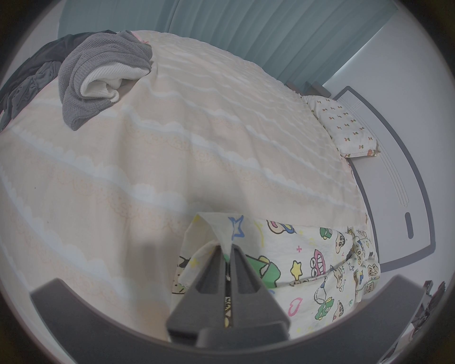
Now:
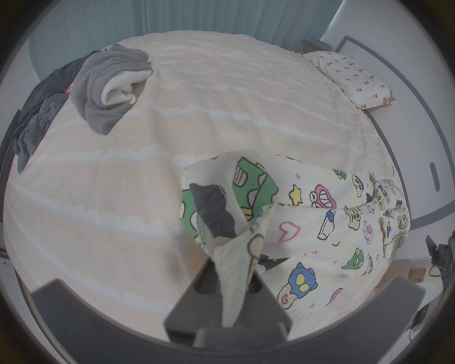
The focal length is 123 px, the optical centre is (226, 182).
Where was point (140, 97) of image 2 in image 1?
[124, 97]
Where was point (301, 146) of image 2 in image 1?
[283, 196]
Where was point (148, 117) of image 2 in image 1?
[120, 125]
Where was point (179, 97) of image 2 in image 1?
[163, 111]
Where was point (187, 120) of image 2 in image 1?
[162, 141]
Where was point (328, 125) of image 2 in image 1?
[314, 173]
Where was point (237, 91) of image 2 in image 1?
[230, 120]
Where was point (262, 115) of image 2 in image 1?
[249, 154]
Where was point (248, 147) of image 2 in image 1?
[226, 191]
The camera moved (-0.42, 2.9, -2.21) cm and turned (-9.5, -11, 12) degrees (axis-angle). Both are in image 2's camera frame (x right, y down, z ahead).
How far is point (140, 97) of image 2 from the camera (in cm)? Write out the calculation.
Match in image 1: (124, 97)
Lens distortion: too large to triangulate
Depth ≈ 15.6 cm
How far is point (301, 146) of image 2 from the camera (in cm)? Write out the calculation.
Match in image 1: (283, 196)
Lens distortion: too large to triangulate
Depth ≈ 16.8 cm
